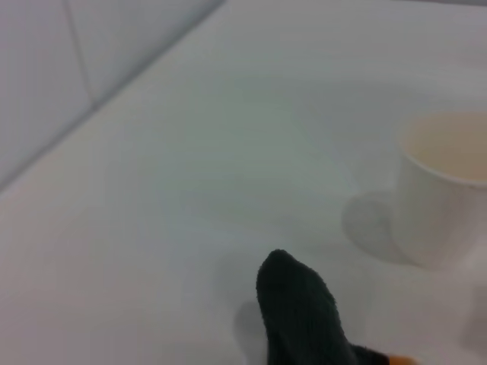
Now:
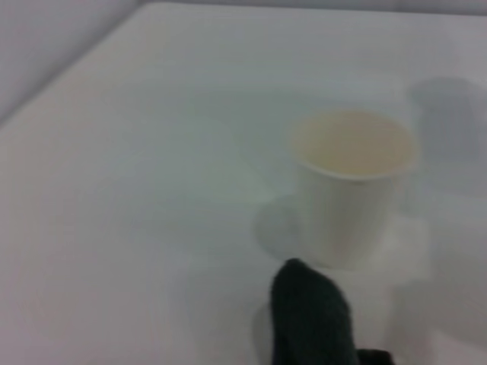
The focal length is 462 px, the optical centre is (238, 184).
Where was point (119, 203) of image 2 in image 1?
[217, 189]
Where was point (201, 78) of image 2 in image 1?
[291, 68]
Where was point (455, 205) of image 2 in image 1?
out of view
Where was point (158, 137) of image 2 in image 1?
[251, 126]
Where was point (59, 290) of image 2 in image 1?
[166, 267]
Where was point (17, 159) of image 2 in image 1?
[121, 140]
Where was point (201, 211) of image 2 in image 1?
[295, 203]
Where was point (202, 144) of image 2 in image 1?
[294, 135]
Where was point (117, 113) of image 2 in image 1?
[211, 100]
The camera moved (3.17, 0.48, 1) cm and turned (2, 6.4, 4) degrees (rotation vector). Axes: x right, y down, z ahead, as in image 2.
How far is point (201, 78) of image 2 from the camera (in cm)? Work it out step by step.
Match in image 1: (291, 68)
Lens distortion: small
With the camera's turn undone = (291, 68) rotated by (-2, -6.4, -4) degrees = (231, 84)
Parallax in x = 231 − 201 = 30 px
Pixels from centre = 231 − 238 = -7 px
Depth = (focal length × move right − pixels from centre × move ahead) / parallax = (462 × 3.17 − (-7) × 1) / 30 = (1464.54 − (-7)) / 30 = 1471.54 / 30 = 49.1 cm
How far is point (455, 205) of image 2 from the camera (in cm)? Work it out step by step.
Match in image 1: out of view, so can't triangulate
Depth by eye ≈ 33.3 cm
